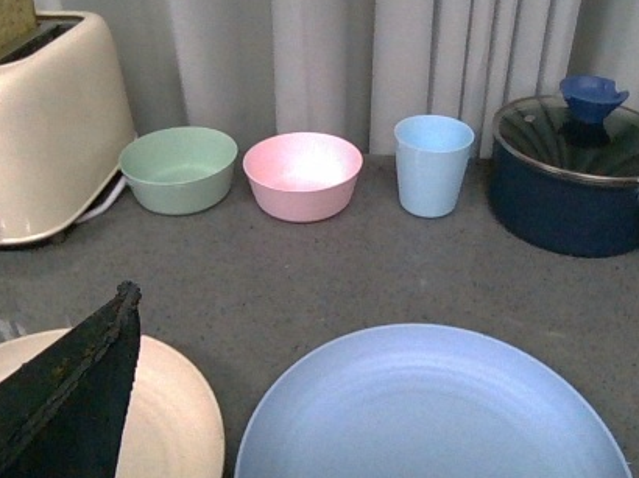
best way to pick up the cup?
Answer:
Grip it gently around the sides and keep it upright.
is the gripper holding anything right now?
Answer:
No, it doesn't appear to be holding anything.
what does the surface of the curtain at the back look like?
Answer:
vertical folds
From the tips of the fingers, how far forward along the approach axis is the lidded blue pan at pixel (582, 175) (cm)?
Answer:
Roughly 36.1cm.
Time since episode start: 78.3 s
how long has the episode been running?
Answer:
It has been running for 78.3 s.
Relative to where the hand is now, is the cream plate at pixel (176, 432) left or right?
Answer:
Left.
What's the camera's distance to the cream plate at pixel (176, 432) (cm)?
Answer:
Roughly 37.5cm.
